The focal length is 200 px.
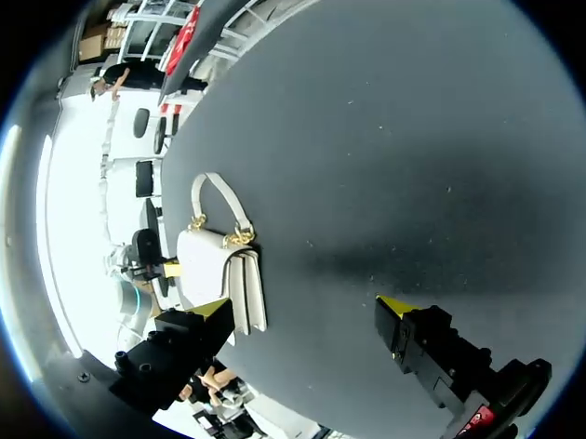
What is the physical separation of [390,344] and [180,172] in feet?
1.72

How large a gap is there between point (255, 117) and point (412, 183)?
198 millimetres

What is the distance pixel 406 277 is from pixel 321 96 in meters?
0.17

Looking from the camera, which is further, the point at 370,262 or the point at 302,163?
the point at 302,163

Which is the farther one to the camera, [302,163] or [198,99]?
[198,99]

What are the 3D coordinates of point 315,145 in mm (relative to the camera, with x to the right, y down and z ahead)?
(20, -68, 170)

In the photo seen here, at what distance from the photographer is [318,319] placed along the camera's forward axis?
18.7 cm

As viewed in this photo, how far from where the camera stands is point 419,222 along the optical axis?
0.387 ft

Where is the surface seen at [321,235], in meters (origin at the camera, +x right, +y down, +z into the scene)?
(0.025, 0.015, 0.176)

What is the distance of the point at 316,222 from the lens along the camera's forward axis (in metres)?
0.18

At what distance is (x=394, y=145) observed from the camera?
0.406 feet

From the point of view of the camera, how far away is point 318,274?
0.596ft

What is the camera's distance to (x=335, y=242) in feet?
0.55

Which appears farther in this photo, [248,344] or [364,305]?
[248,344]

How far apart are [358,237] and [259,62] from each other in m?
0.27

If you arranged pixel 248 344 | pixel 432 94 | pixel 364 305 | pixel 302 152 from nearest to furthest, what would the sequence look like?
pixel 432 94 → pixel 364 305 → pixel 302 152 → pixel 248 344

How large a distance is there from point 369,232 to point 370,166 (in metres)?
0.05

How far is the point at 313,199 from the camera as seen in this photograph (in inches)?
6.98

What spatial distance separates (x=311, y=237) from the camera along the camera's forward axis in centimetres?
18.4

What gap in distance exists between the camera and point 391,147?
126mm

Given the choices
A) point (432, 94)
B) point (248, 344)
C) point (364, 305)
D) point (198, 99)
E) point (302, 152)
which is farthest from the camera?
point (198, 99)

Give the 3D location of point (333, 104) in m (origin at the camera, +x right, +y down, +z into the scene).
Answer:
(0.035, -0.104, 0.153)

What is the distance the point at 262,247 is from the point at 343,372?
7.10 inches
